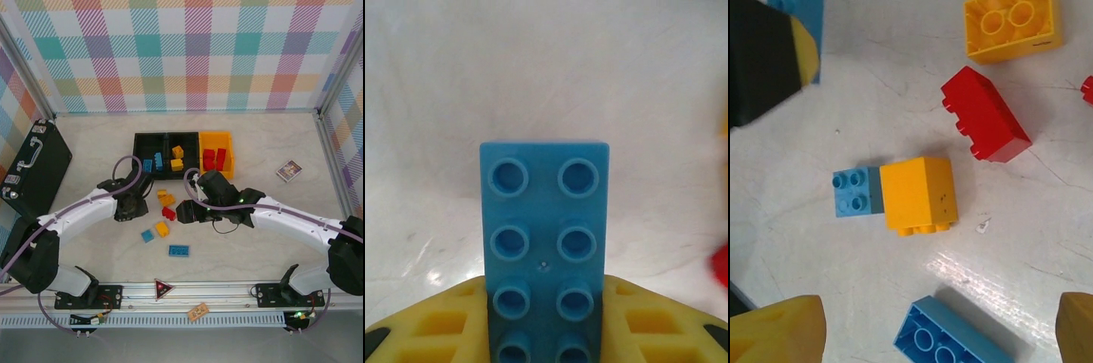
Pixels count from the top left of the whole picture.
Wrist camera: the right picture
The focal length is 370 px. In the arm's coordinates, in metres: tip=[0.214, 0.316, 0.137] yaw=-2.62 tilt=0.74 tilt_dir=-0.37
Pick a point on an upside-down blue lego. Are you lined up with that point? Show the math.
Upside-down blue lego: at (954, 349)
Where the gripper would land, going straight down: (1054, 256)
Gap right in the picture: about -0.052 m
Gap up in the picture: about -0.052 m
Picture right, in the arm's axes = (cos(yaw), sin(yaw)) = (cos(-2.62), sin(-2.62)) = (-0.867, -0.498)
Picture up, in the arm's axes = (-sin(yaw), cos(yaw)) = (0.498, -0.867)
Move = gap right * picture right + gap up * picture up = -0.052 * (-0.867, -0.498) + (-0.052) * (0.498, -0.867) = (0.019, 0.071) m
Target = tip + move = (0.214, 0.316) + (0.019, 0.071) = (0.233, 0.387) m
Distance to move = sqrt(0.019^2 + 0.071^2) = 0.073 m
Lined up (within 0.02 m)? 0.073 >= 0.02, so no
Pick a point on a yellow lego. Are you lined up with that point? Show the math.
Yellow lego: at (917, 194)
Where the gripper would land, going straight down: (1054, 256)
Gap right in the picture: about -0.066 m
Gap up in the picture: about 0.034 m
Picture right, in the arm's axes = (cos(yaw), sin(yaw)) = (cos(-2.62), sin(-2.62)) = (-0.867, -0.498)
Picture up, in the arm's axes = (-sin(yaw), cos(yaw)) = (0.498, -0.867)
Move = gap right * picture right + gap up * picture up = -0.066 * (-0.867, -0.498) + 0.034 * (0.498, -0.867) = (0.074, 0.003) m
Target = tip + move = (0.214, 0.316) + (0.074, 0.003) = (0.288, 0.319) m
Distance to move = sqrt(0.074^2 + 0.003^2) = 0.074 m
Lined up (within 0.02 m)? 0.074 >= 0.02, so no
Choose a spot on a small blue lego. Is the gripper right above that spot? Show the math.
Small blue lego: at (857, 192)
Where the gripper would land, going straight down: (1054, 256)
Gap right in the picture: about -0.122 m
Gap up in the picture: about 0.038 m
Picture right, in the arm's axes = (cos(yaw), sin(yaw)) = (cos(-2.62), sin(-2.62)) = (-0.867, -0.498)
Picture up, in the arm's axes = (-sin(yaw), cos(yaw)) = (0.498, -0.867)
Move = gap right * picture right + gap up * picture up = -0.122 * (-0.867, -0.498) + 0.038 * (0.498, -0.867) = (0.125, 0.028) m
Target = tip + move = (0.214, 0.316) + (0.125, 0.028) = (0.339, 0.344) m
Distance to move = sqrt(0.125^2 + 0.028^2) = 0.128 m
Lined up (within 0.02 m)? 0.128 >= 0.02, so no
